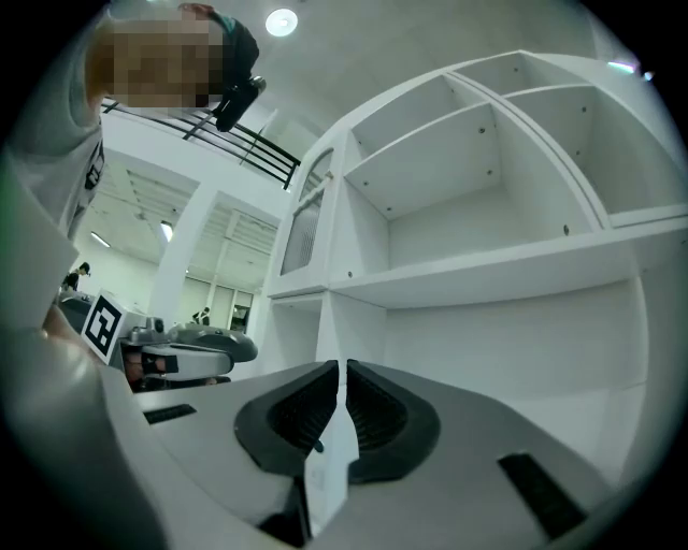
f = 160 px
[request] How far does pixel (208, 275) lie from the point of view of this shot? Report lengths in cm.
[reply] 425.2
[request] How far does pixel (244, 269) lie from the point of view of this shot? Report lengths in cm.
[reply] 380.5
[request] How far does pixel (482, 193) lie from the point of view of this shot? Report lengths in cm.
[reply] 34.1
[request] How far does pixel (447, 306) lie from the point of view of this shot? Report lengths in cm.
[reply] 36.3
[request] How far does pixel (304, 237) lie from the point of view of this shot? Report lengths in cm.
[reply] 42.9
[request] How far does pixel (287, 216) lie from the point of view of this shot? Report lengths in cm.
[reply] 58.6
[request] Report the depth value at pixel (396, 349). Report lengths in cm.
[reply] 42.5
